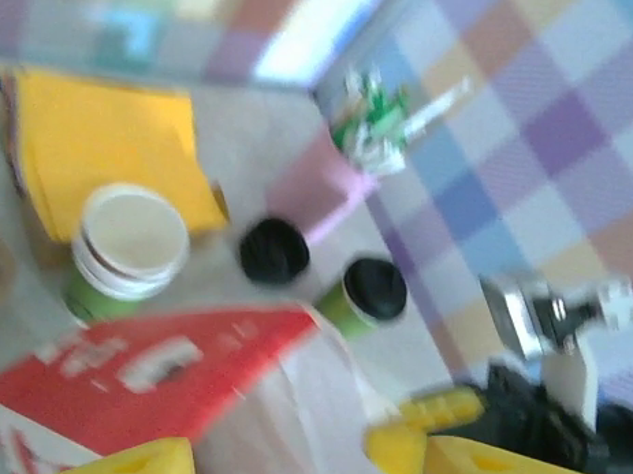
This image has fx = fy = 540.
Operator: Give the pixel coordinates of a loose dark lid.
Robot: (274,252)
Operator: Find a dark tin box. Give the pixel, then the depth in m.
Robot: no dark tin box in view
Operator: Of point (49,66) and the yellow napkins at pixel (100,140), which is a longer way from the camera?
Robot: point (49,66)
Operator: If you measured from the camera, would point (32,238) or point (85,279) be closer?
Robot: point (85,279)
